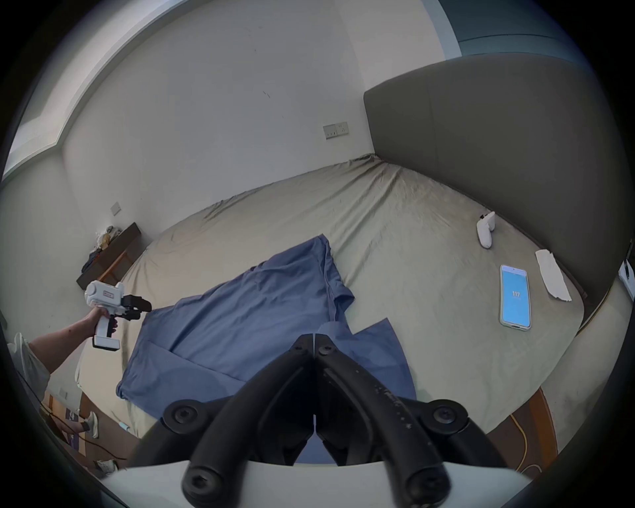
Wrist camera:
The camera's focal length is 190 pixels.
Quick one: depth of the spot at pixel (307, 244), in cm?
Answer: The depth is 47.0cm.
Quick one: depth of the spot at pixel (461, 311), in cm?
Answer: The depth is 25.3cm.
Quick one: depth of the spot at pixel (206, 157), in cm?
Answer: The depth is 111.4cm.
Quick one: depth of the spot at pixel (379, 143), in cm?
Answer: The depth is 106.7cm.
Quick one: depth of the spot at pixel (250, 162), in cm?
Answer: The depth is 120.0cm.
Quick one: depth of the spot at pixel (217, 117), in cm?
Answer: The depth is 96.2cm.
